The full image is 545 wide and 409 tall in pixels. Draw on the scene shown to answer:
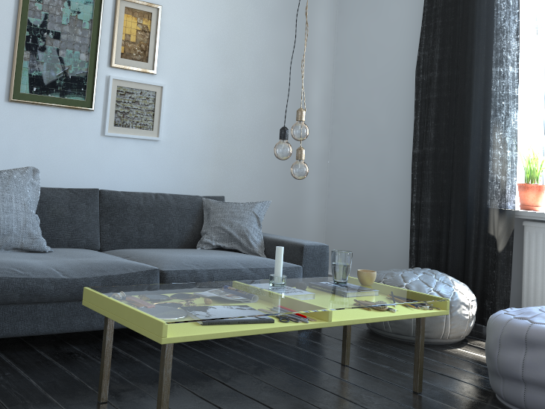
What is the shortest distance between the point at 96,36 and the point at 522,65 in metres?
2.97

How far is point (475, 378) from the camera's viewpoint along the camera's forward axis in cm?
325

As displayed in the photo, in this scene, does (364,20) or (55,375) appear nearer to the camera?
(55,375)

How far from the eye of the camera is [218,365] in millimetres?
3076

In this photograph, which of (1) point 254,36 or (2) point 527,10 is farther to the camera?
(1) point 254,36

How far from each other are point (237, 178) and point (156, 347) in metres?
2.01

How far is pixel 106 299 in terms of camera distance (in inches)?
91.8

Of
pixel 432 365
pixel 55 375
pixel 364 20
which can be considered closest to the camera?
pixel 55 375

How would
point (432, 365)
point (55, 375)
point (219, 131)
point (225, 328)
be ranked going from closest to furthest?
1. point (225, 328)
2. point (55, 375)
3. point (432, 365)
4. point (219, 131)

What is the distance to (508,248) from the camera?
4.24 metres

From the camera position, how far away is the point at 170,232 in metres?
4.20

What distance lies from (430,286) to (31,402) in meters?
2.27

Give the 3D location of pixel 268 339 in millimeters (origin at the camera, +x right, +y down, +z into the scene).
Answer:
(-24, 714, 3658)

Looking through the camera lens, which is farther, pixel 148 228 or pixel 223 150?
pixel 223 150

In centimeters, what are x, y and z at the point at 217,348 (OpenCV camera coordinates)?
(-28, 71, 336)

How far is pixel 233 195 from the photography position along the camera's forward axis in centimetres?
506

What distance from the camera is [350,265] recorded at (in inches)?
122

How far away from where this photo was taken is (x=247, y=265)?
3.75 metres

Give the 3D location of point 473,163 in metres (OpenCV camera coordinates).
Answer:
(1.31, -0.27, 4.39)

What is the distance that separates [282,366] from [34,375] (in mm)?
1103

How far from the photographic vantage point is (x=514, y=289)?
14.7ft

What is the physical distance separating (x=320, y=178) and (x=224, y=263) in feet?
7.02

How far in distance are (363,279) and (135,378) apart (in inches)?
42.7
